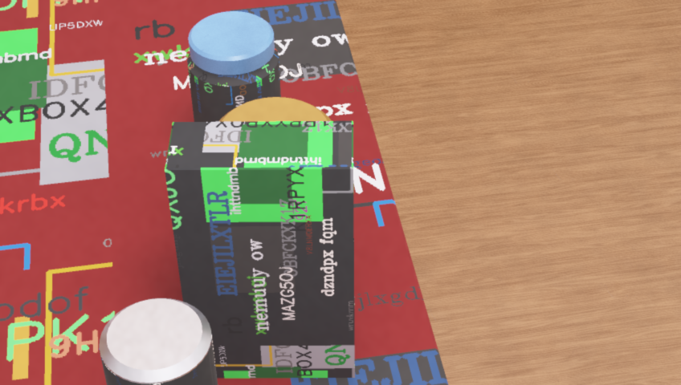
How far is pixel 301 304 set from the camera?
0.700 m

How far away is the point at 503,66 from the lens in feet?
8.009

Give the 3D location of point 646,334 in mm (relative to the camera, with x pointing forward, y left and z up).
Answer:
(1921, -467, -218)

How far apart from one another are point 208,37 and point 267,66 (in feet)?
0.138

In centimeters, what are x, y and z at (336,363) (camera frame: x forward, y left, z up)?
(73.4, 0.2, -10.0)

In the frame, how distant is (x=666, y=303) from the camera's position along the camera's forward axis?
1969 millimetres

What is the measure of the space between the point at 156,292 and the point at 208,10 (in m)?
0.321

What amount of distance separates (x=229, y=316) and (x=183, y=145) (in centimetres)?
11.3

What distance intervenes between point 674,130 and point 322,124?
174.4 centimetres

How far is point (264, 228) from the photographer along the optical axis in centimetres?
66.1

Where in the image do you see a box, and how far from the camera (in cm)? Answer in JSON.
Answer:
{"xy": [267, 242], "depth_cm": 66.8}

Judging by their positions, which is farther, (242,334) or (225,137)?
(242,334)

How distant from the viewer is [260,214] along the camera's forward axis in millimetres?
655

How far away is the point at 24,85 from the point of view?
0.962 metres

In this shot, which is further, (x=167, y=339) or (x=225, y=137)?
(x=225, y=137)

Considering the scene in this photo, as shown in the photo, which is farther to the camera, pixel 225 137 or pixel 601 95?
pixel 601 95

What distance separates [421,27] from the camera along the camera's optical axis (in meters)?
2.542

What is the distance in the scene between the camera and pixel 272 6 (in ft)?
3.407
